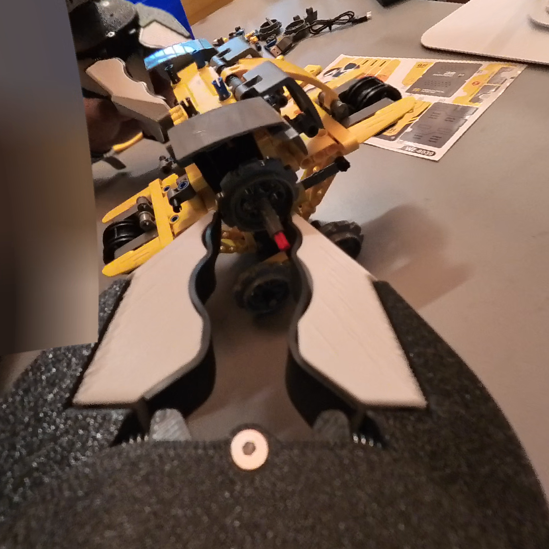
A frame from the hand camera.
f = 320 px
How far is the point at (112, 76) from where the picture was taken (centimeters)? About 22.3 centimeters
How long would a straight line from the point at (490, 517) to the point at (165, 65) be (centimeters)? About 22.6 centimeters
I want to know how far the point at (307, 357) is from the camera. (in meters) About 0.075 meters
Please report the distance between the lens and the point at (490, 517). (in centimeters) About 5.4 centimeters
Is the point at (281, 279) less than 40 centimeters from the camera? Yes
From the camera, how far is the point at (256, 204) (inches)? About 5.0 inches
